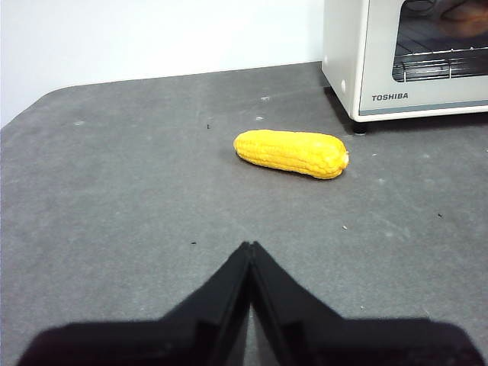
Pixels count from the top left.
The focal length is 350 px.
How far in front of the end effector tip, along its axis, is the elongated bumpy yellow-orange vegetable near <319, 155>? 22.6 cm more.
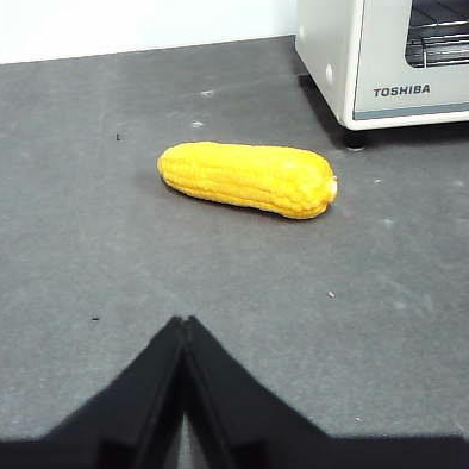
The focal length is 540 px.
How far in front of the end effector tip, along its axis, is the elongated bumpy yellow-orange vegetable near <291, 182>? 22.6 cm more.
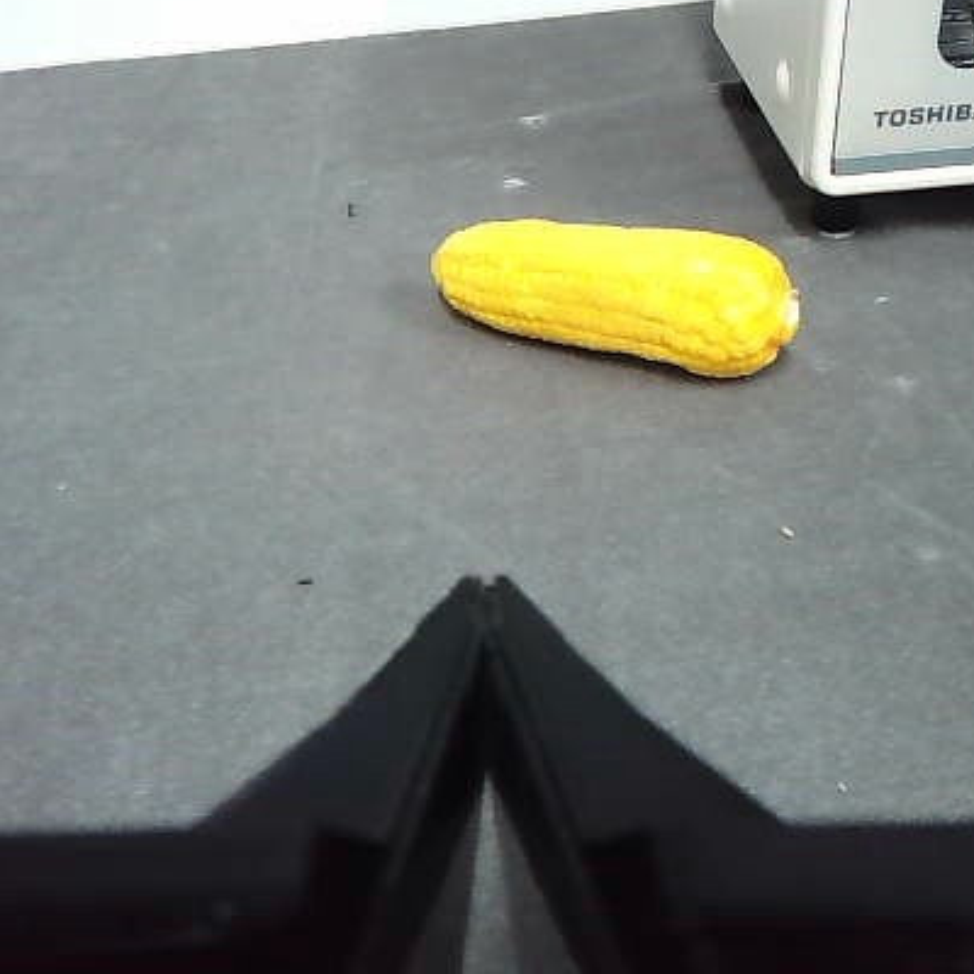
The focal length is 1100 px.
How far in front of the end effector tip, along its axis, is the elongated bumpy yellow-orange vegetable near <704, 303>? 22.6 cm more.
